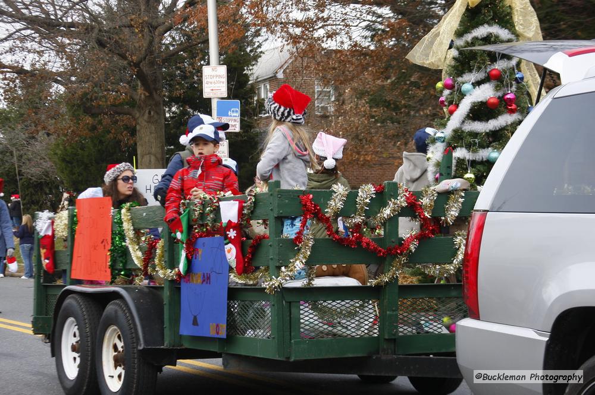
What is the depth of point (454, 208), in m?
9.61
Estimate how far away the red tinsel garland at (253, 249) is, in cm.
947.8
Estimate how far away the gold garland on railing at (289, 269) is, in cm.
890.4
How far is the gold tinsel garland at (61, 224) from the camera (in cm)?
1412.9
